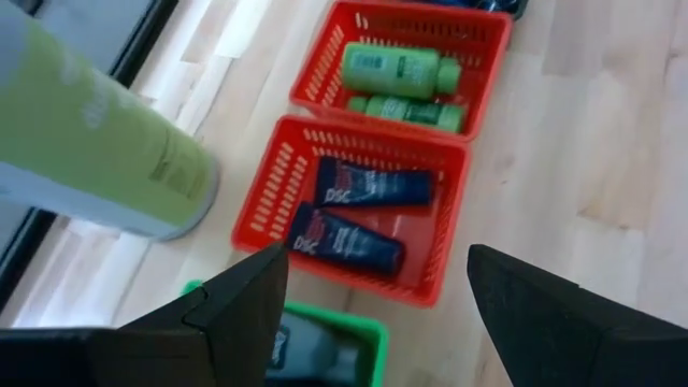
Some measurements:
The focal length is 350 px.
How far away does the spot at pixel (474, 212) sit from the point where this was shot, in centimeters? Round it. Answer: Its depth is about 28 centimeters.
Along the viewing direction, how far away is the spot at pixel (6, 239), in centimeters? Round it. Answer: 38 centimeters.
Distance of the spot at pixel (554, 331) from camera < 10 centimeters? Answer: yes
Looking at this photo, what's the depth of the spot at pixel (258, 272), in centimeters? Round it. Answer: Around 8 centimeters.
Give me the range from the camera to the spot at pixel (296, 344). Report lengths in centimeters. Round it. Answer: About 21 centimeters from the camera.
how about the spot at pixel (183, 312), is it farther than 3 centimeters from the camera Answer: yes
